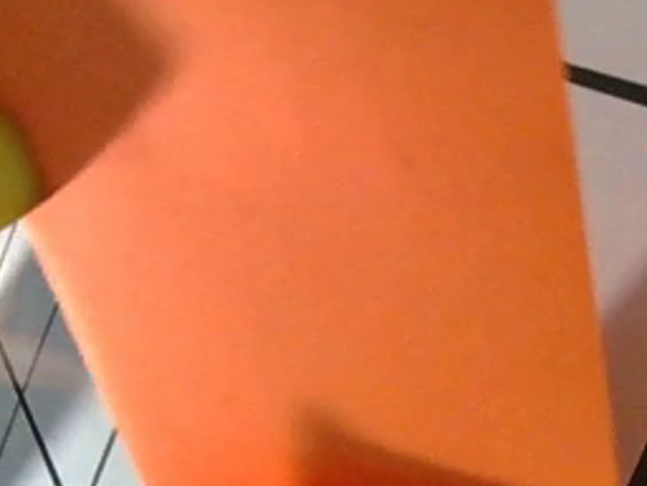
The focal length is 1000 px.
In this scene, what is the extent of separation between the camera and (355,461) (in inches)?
6.05

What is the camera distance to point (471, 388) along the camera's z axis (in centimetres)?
13.4

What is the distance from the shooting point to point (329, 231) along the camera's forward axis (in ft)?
0.427

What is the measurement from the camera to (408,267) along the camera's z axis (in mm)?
126

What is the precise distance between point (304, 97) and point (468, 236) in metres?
0.026

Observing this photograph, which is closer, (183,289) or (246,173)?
(246,173)

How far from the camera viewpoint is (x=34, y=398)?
43.0 centimetres

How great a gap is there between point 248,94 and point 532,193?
0.037 metres

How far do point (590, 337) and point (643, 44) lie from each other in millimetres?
93

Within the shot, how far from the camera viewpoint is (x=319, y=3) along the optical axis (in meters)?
0.110

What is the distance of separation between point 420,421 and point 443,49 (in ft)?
0.192

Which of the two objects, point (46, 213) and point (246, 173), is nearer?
point (246, 173)

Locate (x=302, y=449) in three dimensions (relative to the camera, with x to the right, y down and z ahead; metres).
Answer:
(-0.003, 0.032, 0.158)

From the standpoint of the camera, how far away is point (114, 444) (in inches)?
13.79

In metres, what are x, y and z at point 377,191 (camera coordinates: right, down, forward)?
(0.007, -0.006, 0.122)

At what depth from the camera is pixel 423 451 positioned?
145mm

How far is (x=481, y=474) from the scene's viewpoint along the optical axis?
5.61 inches

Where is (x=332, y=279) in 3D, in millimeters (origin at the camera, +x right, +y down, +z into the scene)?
(1, 5, 135)

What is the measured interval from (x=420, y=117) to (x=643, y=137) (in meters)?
0.092
